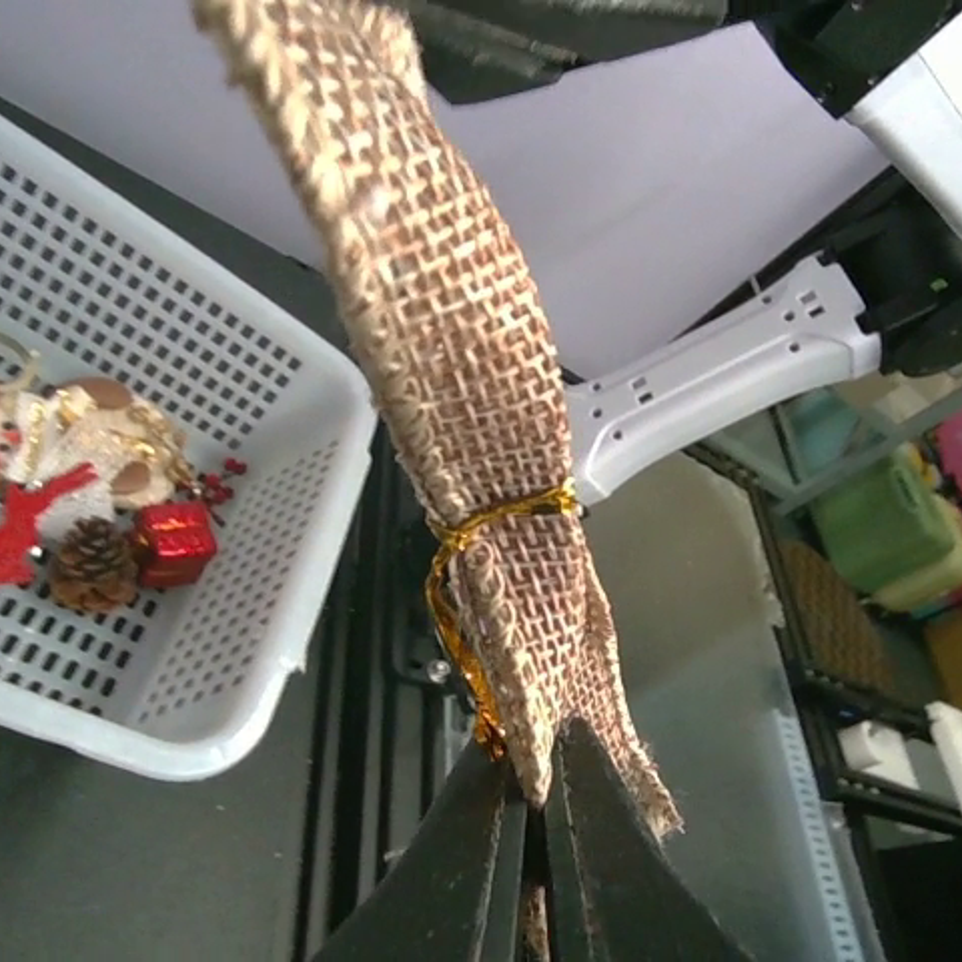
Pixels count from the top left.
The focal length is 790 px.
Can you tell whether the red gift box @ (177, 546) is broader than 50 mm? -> no
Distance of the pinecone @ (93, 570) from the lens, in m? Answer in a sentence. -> From the viewpoint of this photo, the pinecone @ (93, 570) is 0.369 m away.
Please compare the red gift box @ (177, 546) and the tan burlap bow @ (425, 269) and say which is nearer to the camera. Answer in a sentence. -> Between the red gift box @ (177, 546) and the tan burlap bow @ (425, 269), the lens is nearest to the tan burlap bow.
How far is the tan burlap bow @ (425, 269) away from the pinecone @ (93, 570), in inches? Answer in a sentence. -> The vector from the tan burlap bow @ (425, 269) to the pinecone @ (93, 570) has a length of 14.2 in.
